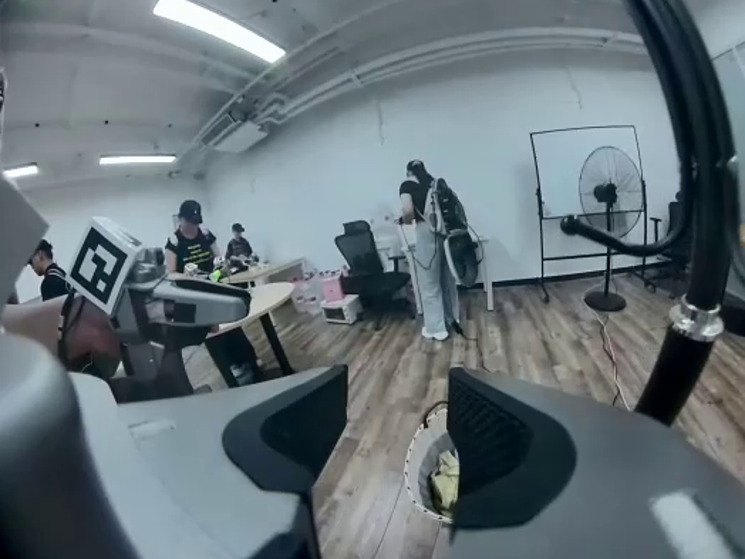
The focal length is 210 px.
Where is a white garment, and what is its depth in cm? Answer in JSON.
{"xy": [437, 282], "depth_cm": 174.1}
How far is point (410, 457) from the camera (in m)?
0.528
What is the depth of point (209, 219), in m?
3.869
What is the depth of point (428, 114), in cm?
223.3
